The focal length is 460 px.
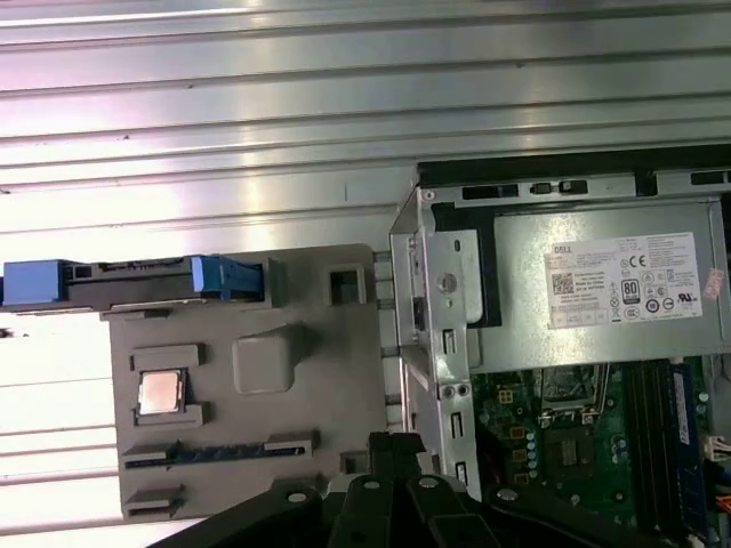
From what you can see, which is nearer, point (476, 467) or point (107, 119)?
point (476, 467)

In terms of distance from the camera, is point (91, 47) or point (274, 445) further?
point (91, 47)

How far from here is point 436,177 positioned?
0.211 metres

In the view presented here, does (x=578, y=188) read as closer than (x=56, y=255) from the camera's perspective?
Yes

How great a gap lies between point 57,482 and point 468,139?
447 mm

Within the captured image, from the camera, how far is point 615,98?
0.392 metres

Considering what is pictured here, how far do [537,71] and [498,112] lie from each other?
5.1 centimetres

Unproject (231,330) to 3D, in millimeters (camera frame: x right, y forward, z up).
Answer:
(-107, 367, -42)

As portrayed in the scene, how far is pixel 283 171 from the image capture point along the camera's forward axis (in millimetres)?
383

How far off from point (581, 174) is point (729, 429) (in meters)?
0.311

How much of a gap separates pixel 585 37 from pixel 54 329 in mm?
520

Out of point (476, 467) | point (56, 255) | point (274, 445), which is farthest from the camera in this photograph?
point (56, 255)

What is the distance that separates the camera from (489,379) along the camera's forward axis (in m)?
0.360

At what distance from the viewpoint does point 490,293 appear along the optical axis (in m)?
0.210

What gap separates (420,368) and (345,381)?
12.5cm

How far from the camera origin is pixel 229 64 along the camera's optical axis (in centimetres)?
38.6

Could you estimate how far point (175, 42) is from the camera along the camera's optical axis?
1.267 ft

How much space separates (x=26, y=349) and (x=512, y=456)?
1.330 ft

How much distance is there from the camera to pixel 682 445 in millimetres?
344

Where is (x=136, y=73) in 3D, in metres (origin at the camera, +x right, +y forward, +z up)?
(-0.194, 0.385, 0.176)

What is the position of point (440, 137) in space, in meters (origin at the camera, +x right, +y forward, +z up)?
(0.066, 0.388, 0.121)

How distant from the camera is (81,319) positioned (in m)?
0.374

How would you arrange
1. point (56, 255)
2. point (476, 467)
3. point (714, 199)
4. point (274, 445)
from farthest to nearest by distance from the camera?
1. point (56, 255)
2. point (274, 445)
3. point (714, 199)
4. point (476, 467)
